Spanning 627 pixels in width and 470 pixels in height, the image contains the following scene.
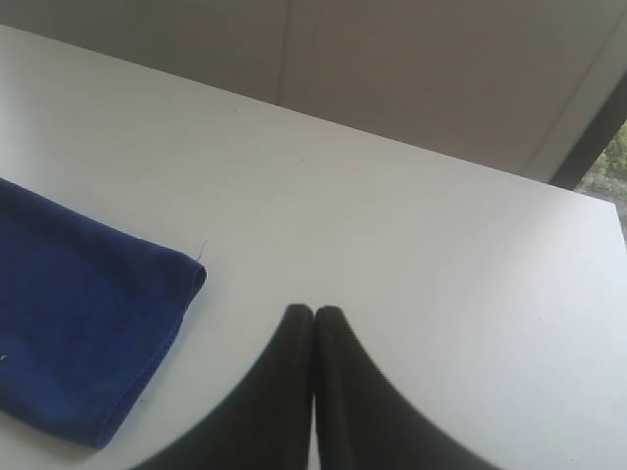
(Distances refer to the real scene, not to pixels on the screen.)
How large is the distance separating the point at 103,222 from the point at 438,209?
377mm

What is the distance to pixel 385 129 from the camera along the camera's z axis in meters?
1.052

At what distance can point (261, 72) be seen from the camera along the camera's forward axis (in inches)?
38.68

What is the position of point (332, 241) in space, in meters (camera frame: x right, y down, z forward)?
(0.022, 0.028, 0.523)

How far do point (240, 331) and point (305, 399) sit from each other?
1.199 feet

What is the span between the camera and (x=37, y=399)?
0.357 metres

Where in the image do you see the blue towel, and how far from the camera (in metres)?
[83, 318], 0.410 metres

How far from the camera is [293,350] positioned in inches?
3.64

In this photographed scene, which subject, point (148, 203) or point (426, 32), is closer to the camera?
point (148, 203)

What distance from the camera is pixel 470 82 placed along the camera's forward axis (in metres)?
0.965

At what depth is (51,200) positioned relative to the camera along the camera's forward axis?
0.507 m

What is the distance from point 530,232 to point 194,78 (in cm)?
72.2

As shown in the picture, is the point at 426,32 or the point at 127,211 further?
the point at 426,32

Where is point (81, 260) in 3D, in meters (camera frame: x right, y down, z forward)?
(-0.213, 0.042, 0.450)

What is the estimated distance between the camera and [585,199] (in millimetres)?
640

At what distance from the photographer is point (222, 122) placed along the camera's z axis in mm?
649

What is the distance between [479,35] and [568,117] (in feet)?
0.955
